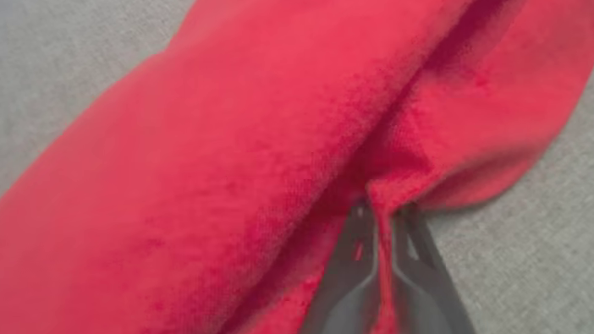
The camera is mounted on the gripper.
How far into the scene is the garment seen at (257, 108), counting from the camera (cm)?
Answer:
8.5
How far away does point (435, 303) sit from the point where this was shot (cm)?
Answer:
6.7
how far between the garment seen at (257, 108) and point (354, 174)
(in cm)
Answer:
2.9
What's the 3D distance point (113, 287) to point (288, 159) (cm)?
Answer:
4.0
does the camera sit more than 12 cm from point (85, 258)
Return a boolean.
Answer:
false
How far is point (217, 123) from where the picture was taken (cm)?
Answer:
8.6
What's the camera depth reading for point (288, 159) (cm)?
Answer:
8.4
